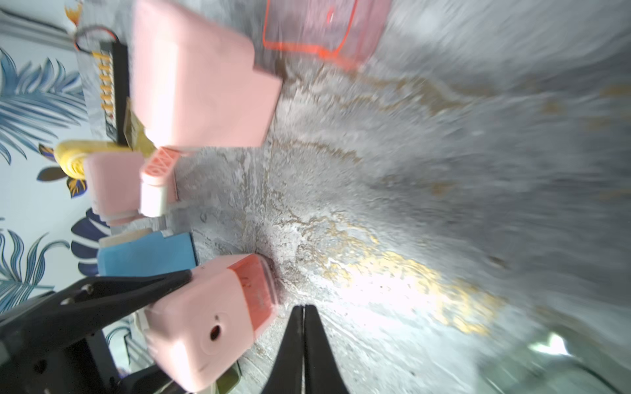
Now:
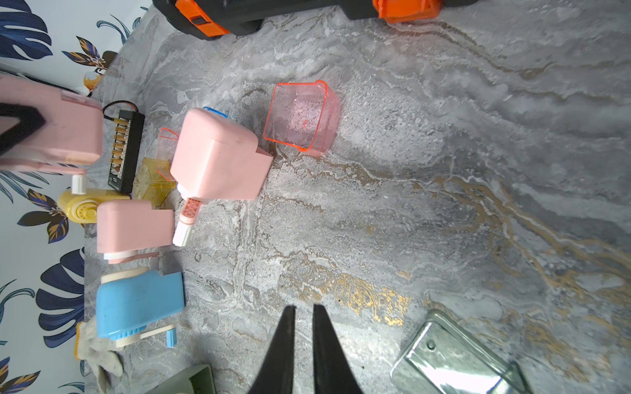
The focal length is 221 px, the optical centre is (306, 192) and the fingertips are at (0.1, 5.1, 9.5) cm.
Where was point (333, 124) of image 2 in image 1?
[380, 8]
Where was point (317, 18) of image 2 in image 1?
out of view
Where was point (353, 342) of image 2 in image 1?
[400, 342]
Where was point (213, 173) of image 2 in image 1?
[185, 105]
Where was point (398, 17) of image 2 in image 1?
out of view
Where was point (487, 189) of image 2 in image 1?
out of view
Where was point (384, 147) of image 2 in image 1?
[484, 35]
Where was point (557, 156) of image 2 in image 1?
out of view
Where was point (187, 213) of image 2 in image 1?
[153, 170]
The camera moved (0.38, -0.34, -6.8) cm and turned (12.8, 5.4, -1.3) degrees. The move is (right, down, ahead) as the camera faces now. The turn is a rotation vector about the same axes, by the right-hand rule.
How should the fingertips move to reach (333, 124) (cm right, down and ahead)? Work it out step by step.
Match in image 1: (380, 8)
Lens distortion: small
Corrected for the turn = (380, 8) rotated by (-12.8, -5.4, 1.3) degrees = (352, 84)
Parallax in y = 84 - 124 = -40 px
Pixels from centre = 84 - 192 = -108 px
Depth = (focal length · move down - pixels from centre · move ahead) / parallax = (221 · (-0.34) - (-108) · (-6.8)) / (-40) = (-75.14 - 734.4) / (-40) = -809.54 / (-40) = 20.2 cm
Right of the camera ≈ 2.5 cm
Down from the camera ≈ -5.8 cm
Offset = (right, down, depth) - fingertips = (2.5, -5.8, 20.2) - (0.1, 5.1, 9.5) = (2.4, -10.9, 10.7) cm
Would the fingertips close on that exact spot? no
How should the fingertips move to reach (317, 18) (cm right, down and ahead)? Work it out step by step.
Match in image 1: out of view, so can't triangulate
Depth by eye ≈ 22.4 cm
Right of the camera ≈ 1.2 cm
Down from the camera ≈ -16.5 cm
Offset = (right, down, depth) - fingertips = (1.2, -16.5, 22.4) - (0.1, 5.1, 9.5) = (1.1, -21.6, 12.9) cm
Would the fingertips close on that exact spot? no
